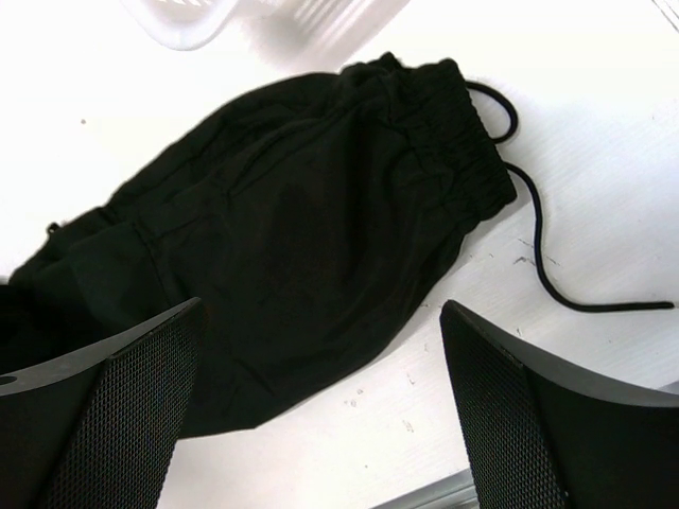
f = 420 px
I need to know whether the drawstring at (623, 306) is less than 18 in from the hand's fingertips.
yes
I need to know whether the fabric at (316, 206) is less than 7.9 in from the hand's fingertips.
yes
